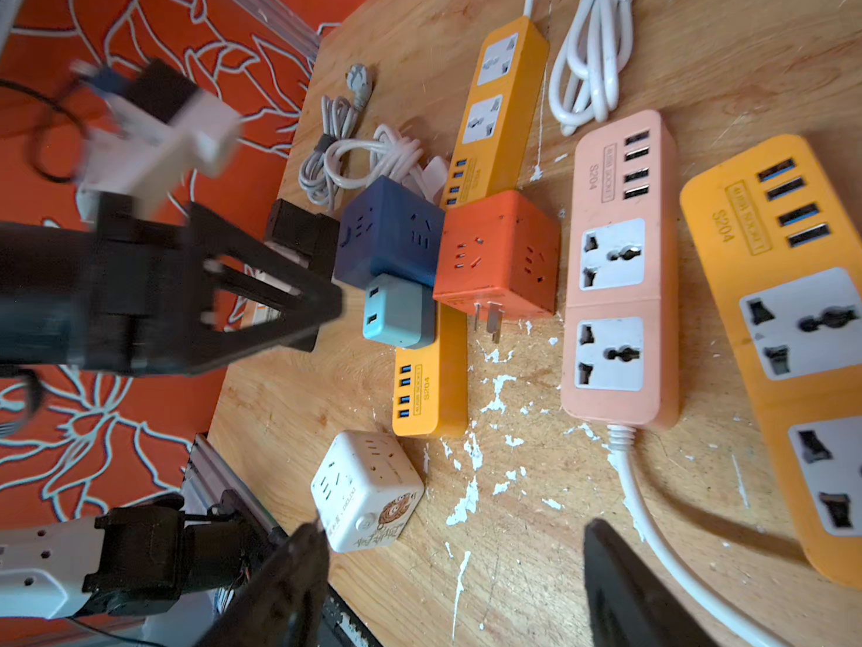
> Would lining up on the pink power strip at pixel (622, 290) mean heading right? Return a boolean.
True
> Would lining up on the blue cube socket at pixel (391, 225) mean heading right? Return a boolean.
False
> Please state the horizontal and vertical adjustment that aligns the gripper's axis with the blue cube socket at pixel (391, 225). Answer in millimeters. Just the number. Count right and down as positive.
(-43, -22)
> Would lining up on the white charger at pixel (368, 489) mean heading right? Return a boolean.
False
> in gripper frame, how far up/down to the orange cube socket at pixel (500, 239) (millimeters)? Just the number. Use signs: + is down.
-24
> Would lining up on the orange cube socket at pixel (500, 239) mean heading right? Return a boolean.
True
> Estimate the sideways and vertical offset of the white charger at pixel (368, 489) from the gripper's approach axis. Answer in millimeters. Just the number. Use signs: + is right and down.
(-58, 124)
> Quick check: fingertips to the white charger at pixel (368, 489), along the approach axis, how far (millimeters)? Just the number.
124
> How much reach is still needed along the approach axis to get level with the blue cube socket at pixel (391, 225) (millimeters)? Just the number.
199
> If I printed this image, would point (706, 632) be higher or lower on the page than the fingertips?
Lower
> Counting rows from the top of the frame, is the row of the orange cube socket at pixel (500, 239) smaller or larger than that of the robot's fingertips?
Smaller
